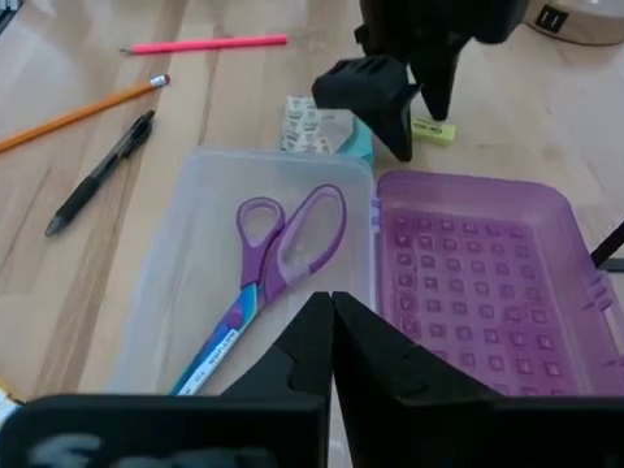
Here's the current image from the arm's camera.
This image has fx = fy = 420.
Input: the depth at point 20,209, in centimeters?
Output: About 29.0 cm from the camera.
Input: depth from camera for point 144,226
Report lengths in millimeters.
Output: Roughly 292 mm.
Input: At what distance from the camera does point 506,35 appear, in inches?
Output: Looks like 10.6 in.
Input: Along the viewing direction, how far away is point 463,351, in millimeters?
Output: The camera is 254 mm from point 463,351.
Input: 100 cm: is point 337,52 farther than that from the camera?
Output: no
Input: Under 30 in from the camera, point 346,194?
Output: yes
